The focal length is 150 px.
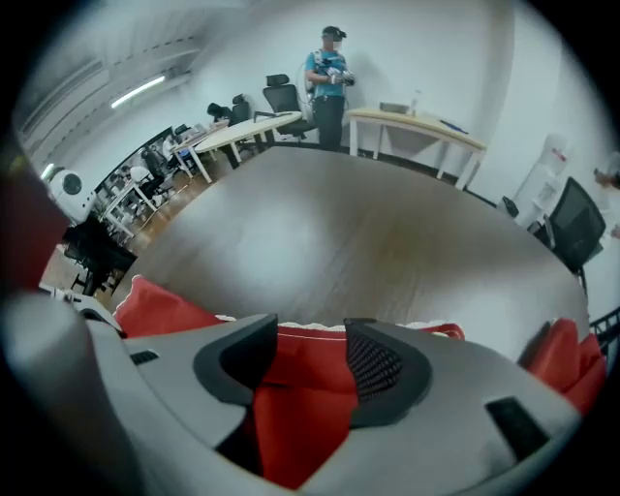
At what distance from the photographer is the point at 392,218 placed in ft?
0.670

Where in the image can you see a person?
(329, 74)

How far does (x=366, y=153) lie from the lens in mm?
1833

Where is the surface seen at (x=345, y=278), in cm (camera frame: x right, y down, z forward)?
(4.1, 4.1, 16.8)

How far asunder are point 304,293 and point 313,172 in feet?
0.796

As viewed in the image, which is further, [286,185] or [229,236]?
[286,185]

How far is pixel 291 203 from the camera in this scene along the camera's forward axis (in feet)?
0.799

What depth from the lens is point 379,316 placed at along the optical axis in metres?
0.139

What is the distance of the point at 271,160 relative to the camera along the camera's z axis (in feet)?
1.145

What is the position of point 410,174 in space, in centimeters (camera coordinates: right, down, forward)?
(21.4, -14.9, 26.2)

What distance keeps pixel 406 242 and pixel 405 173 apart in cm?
18.6

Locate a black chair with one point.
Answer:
(575, 229)

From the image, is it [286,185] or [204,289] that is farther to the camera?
[286,185]

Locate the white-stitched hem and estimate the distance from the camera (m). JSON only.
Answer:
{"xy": [311, 331], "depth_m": 0.134}

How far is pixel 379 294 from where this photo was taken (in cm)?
15.1

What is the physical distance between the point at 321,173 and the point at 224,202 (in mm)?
211

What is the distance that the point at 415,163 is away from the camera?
5.105ft

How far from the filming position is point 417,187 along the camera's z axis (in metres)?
0.238

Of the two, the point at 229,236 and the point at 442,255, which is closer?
the point at 442,255

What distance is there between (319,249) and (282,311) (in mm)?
89
